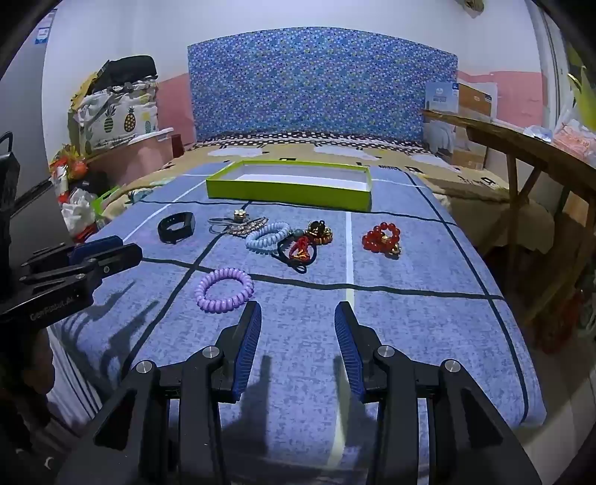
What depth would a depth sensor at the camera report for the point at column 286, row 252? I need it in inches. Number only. 9.7
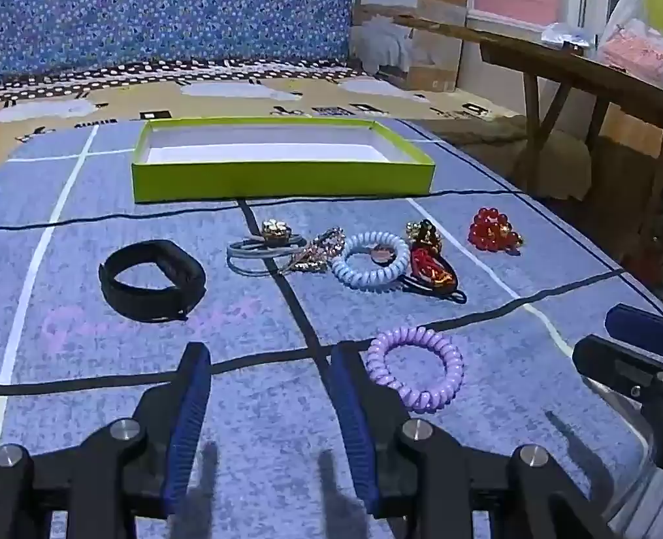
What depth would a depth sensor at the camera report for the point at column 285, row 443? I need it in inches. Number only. 6.0
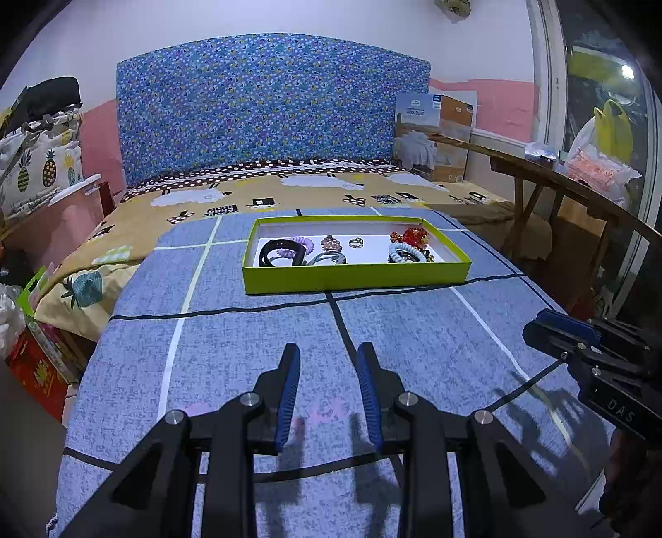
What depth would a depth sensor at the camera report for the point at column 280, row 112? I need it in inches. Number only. 45.9
